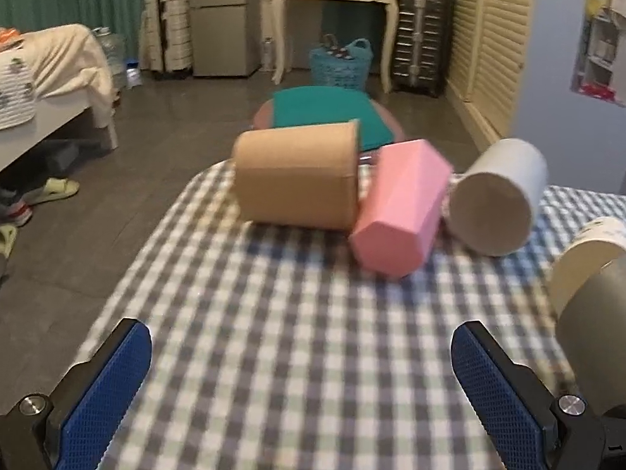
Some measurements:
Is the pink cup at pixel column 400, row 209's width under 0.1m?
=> yes
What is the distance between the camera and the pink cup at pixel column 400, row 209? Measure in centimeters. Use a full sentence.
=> Relative to the camera, the pink cup at pixel column 400, row 209 sits at a depth of 24.5cm.
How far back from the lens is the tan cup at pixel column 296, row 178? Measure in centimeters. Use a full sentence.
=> In this image, the depth of the tan cup at pixel column 296, row 178 is roughly 26.3cm.
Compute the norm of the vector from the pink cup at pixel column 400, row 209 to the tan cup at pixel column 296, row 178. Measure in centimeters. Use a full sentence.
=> The estimated distance from the tan cup at pixel column 296, row 178 to the pink cup at pixel column 400, row 209 is 7.3cm.
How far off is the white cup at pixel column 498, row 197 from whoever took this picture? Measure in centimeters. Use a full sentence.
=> From the lens, the white cup at pixel column 498, row 197 is about 25.5cm away.
